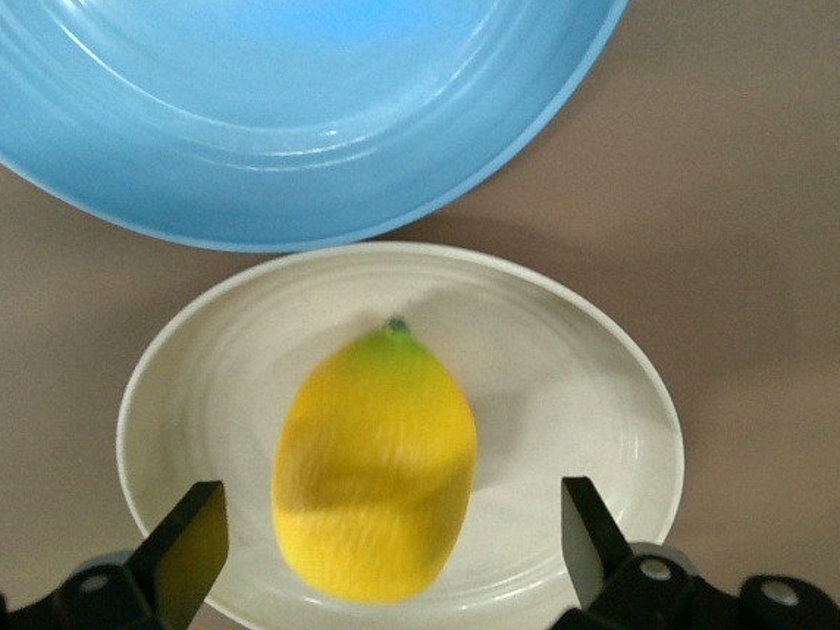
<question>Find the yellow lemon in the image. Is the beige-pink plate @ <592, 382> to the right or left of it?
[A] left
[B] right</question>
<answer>B</answer>
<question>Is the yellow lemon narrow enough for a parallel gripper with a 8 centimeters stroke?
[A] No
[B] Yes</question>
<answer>B</answer>
